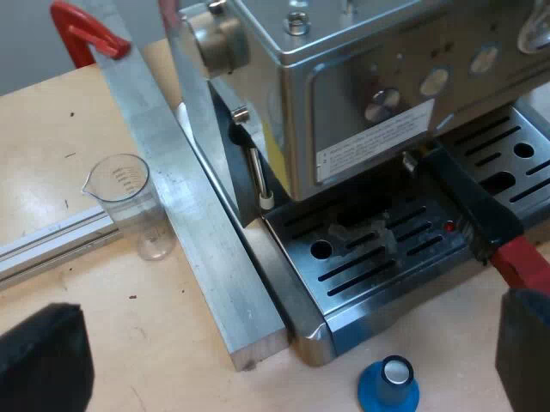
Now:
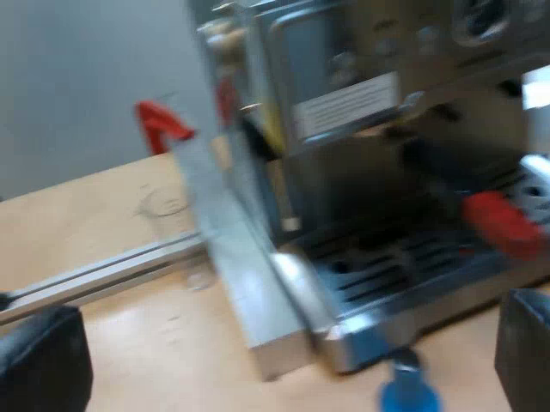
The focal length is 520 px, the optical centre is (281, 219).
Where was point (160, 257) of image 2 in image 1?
[109, 225]
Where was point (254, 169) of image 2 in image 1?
[228, 152]
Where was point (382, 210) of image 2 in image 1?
[362, 173]
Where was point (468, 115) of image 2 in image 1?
hidden
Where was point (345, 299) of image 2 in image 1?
[329, 291]
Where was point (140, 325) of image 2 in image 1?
[98, 305]
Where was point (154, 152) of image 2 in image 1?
[79, 62]
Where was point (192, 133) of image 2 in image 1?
[125, 49]
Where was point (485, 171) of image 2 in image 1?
[470, 121]
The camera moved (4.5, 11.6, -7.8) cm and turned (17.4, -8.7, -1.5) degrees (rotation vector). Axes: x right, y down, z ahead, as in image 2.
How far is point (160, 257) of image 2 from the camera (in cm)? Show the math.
In image 1: (109, 225)
Lens distortion: small
Corrected for the turn = (109, 225) rotated by (-17.4, 8.7, 1.5) degrees = (185, 382)
Disparity in y = 382 - 257 = 125 px
Pixels from centre = 382 - 219 = 163 px
Depth = (focal length * move down - pixels from centre * move ahead) / disparity = (520 * 11.6 - 163 * (-7.8)) / 125 = (6032 - (-1271.4)) / 125 = 7303.4 / 125 = 58.4 cm
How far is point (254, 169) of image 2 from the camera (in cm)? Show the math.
In image 1: (228, 152)
Lens distortion: small
Corrected for the turn = (228, 152) rotated by (-17.4, 8.7, 1.5) degrees = (307, 311)
Disparity in y = 311 - 169 = 142 px
Pixels from centre = 311 - 219 = 92 px
Depth = (focal length * move down - pixels from centre * move ahead) / disparity = (520 * 11.6 - 92 * (-7.8)) / 142 = (6032 - (-717.6)) / 142 = 6749.6 / 142 = 47.5 cm
